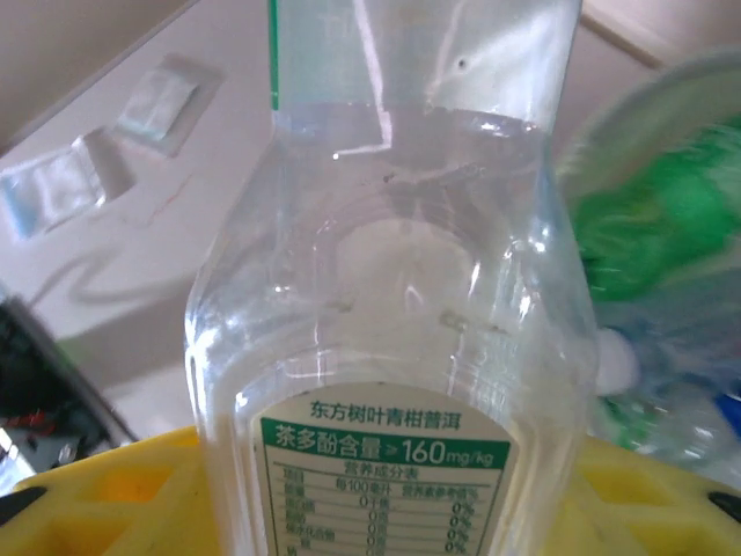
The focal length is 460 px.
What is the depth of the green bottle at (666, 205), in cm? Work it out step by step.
Real size ≈ 5.3 cm
Endpoints: (647, 168), (694, 260)
Size in the image = √((694 - 647)² + (260 - 168)²) = 103 px
Depth = focal length × real size / size in the image = 460 × 5.3 / 103 = 23.7 cm
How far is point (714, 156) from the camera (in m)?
0.221
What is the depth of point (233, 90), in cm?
56.5
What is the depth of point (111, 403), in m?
0.459
